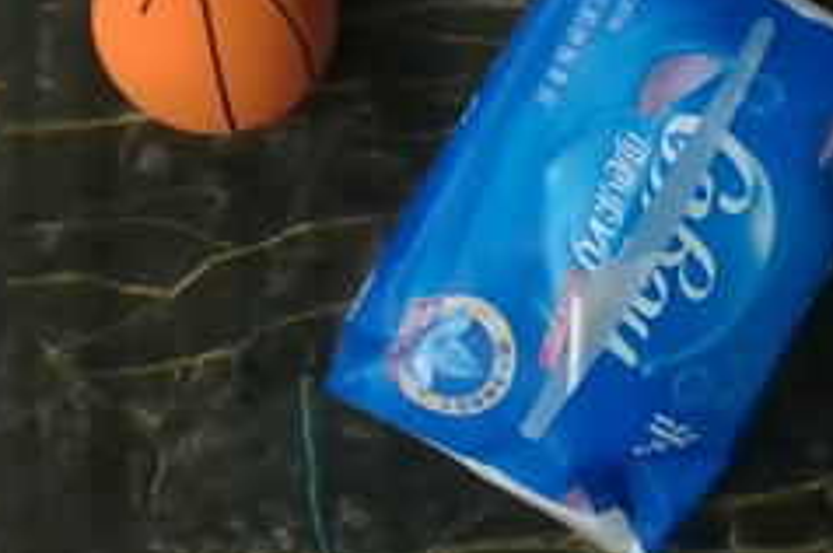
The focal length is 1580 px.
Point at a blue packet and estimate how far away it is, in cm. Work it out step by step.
Pixel: (645, 204)
Opposite edges: (457, 131), (794, 325)
Size in the image = sqrt((794 - 457)^2 + (325 - 131)^2) = 389 px
Actual size: about 9.3 cm
Depth = focal length * actual size / size in the image = 1580 * 9.3 / 389 = 37.8 cm
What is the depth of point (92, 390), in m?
0.42
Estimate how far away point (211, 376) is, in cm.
42.2
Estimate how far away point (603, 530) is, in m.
0.39
